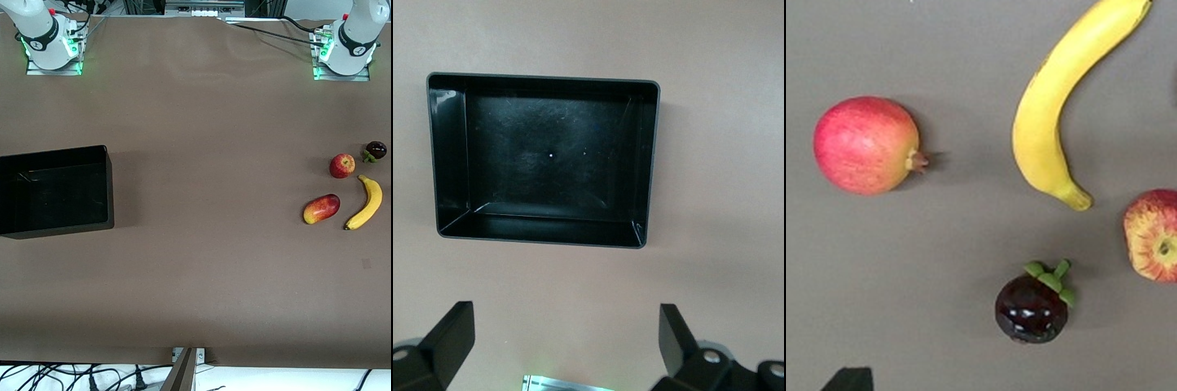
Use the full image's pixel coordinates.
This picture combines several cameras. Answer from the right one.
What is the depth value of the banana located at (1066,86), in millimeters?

482 mm

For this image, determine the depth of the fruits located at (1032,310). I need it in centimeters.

52.9 cm

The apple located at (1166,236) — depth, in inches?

18.7 in

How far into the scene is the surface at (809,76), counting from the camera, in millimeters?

557 mm

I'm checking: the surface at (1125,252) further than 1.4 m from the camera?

no

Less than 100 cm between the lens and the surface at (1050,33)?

yes

